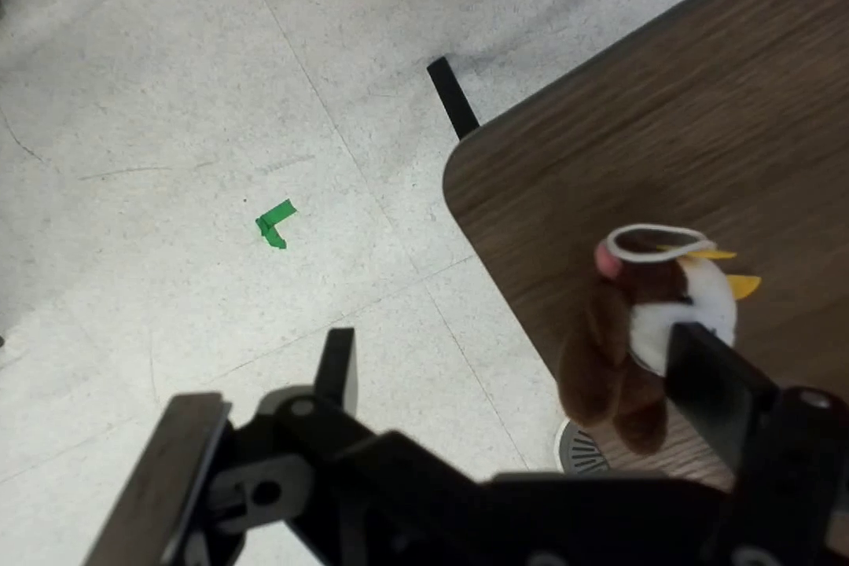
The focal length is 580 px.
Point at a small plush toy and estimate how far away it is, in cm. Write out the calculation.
Pixel: (659, 288)
Endpoints: (610, 420), (693, 230)
Span in the image = √((693 − 610)² + (420 − 230)²) = 207 px
Real span ≈ 6.4 cm
Depth = focal length × real span ÷ span in the image = 580 × 6.4 ÷ 207 = 17.9 cm
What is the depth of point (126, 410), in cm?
111.9
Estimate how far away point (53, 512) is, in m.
1.225
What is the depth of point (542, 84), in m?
0.824
